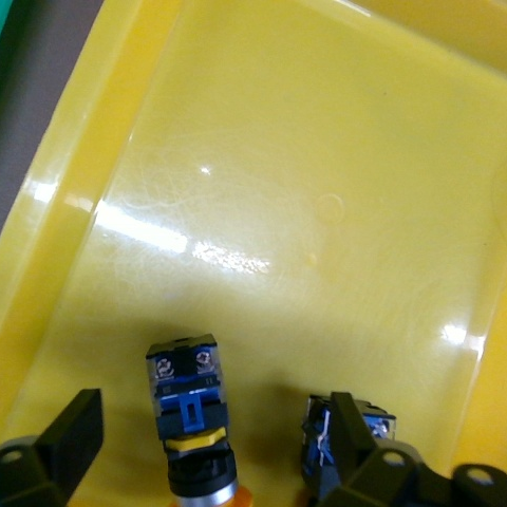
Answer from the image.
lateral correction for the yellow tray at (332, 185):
Right
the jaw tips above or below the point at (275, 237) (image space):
Below
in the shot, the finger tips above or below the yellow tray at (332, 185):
Below
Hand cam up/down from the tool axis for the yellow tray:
Up
